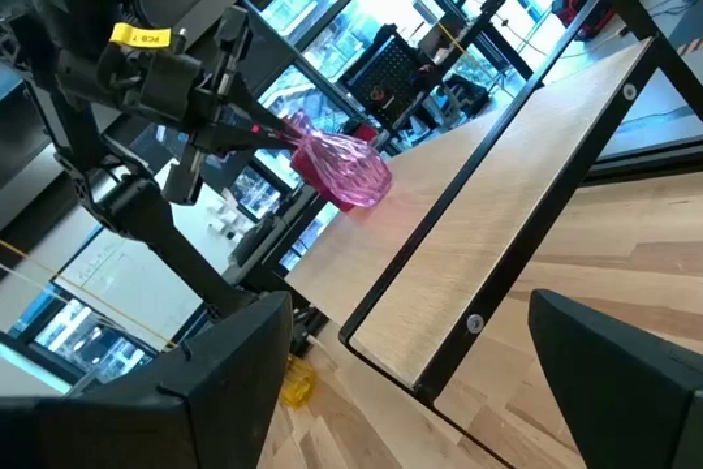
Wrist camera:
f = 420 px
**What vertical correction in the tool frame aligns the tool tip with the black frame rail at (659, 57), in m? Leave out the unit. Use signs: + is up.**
0.065

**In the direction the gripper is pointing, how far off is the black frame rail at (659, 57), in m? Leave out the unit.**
0.137

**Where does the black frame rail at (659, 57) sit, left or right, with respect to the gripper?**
right

